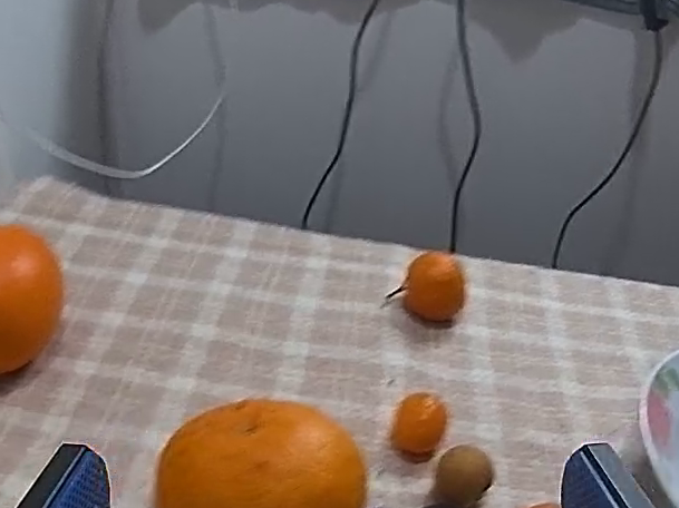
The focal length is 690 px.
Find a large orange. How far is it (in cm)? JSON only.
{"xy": [259, 481], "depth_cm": 20.7}
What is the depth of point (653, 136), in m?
0.570
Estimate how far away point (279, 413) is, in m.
0.233
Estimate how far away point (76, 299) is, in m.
0.350
